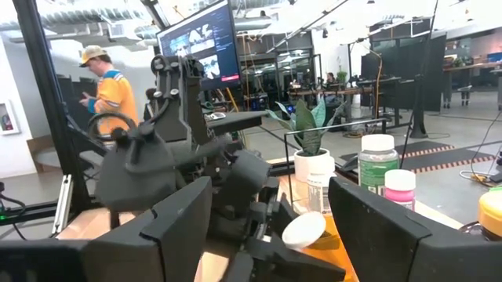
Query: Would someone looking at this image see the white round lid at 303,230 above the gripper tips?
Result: No.
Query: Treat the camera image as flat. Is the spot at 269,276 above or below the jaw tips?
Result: In the camera image, the spot at 269,276 is below the jaw tips.
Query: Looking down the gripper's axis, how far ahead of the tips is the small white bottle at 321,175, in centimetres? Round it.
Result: Estimated 27 centimetres.
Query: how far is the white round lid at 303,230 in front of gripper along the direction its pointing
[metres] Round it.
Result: About 0.10 metres along the axis.
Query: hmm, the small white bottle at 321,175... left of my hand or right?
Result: My answer: right.
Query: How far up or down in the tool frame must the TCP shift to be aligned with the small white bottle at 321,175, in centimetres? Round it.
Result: Move the gripper 14 centimetres down.
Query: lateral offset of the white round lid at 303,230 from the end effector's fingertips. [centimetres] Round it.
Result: That's 4 centimetres to the right.
